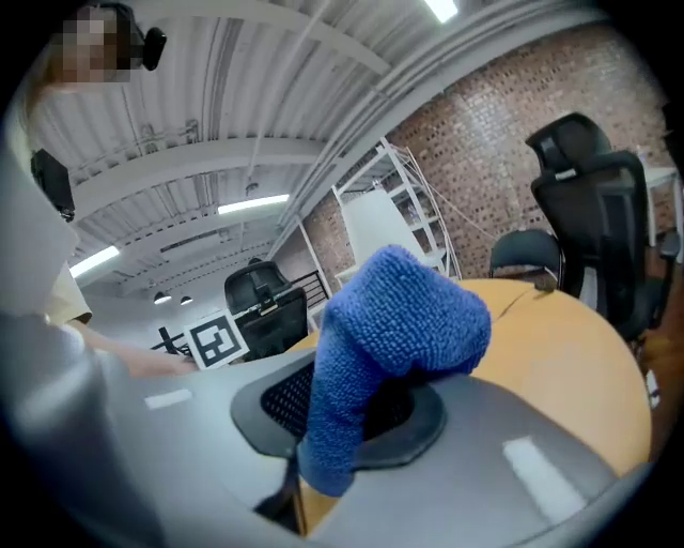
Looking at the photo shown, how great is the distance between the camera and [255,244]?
14.451 feet

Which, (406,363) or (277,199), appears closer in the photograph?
(406,363)

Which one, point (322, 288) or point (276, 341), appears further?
point (322, 288)

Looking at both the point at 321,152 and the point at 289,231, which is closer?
the point at 321,152

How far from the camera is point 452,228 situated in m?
1.82

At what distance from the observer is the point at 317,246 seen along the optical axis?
163.83 inches

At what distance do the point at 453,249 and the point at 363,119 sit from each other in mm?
2095

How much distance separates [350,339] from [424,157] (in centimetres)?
244.0

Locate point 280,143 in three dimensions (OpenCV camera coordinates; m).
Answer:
(-0.887, -1.749, 1.854)

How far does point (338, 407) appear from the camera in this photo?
0.06 m

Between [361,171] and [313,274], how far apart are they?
315.6cm

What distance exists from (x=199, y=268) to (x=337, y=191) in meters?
4.24

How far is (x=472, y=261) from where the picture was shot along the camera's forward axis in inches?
69.15

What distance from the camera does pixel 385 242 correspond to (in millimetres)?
291

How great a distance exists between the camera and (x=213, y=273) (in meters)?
3.81

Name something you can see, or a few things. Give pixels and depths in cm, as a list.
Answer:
- cloth (402, 309): 5.7 cm

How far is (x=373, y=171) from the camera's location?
6.077 ft

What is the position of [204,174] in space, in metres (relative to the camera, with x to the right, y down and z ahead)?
(-1.936, -1.294, 1.634)
